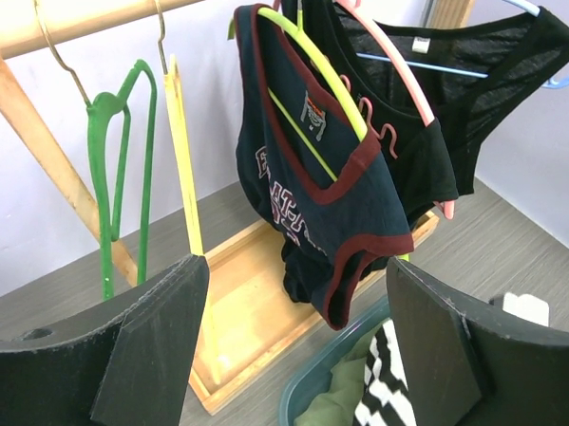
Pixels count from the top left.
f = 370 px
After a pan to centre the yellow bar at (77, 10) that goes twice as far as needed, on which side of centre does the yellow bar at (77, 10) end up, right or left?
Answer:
right
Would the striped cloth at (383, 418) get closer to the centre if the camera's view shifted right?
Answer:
yes
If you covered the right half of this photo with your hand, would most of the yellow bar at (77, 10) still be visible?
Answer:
yes
